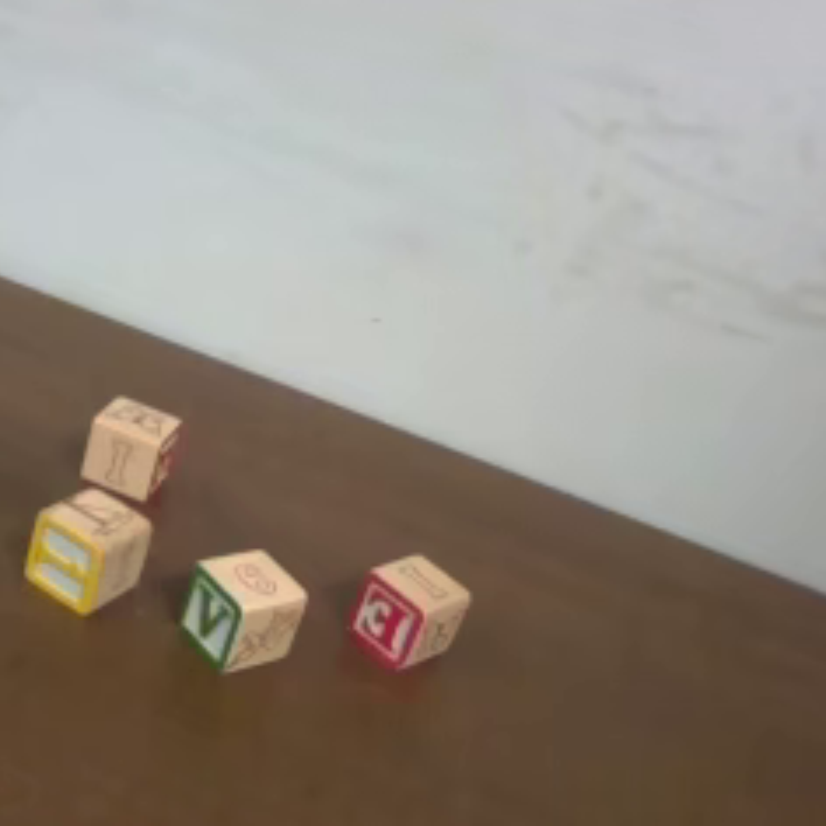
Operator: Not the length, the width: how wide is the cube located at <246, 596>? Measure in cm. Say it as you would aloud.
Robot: five centimetres
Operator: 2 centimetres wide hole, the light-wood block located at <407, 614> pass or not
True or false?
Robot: false
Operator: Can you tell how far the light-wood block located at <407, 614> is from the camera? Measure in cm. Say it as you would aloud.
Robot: forty-two centimetres
